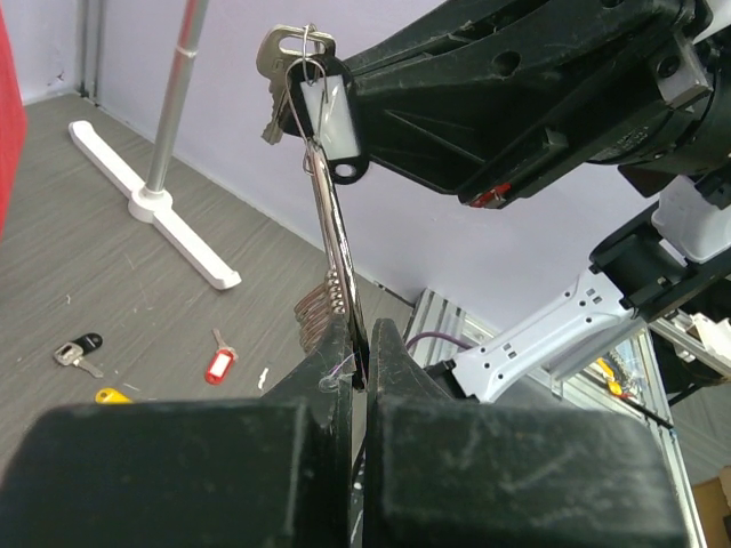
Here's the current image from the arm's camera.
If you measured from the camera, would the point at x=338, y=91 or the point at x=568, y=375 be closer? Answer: The point at x=338, y=91
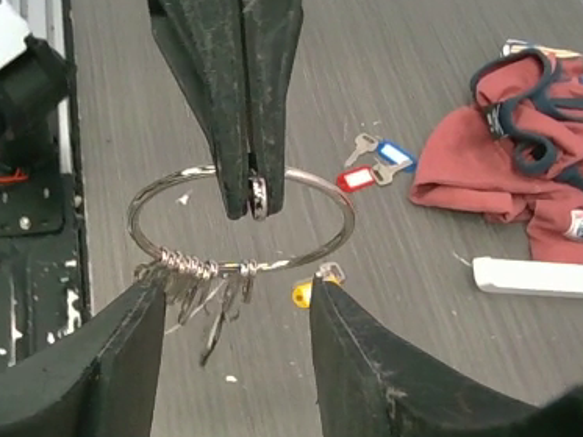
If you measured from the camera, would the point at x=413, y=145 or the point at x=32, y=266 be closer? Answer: The point at x=32, y=266
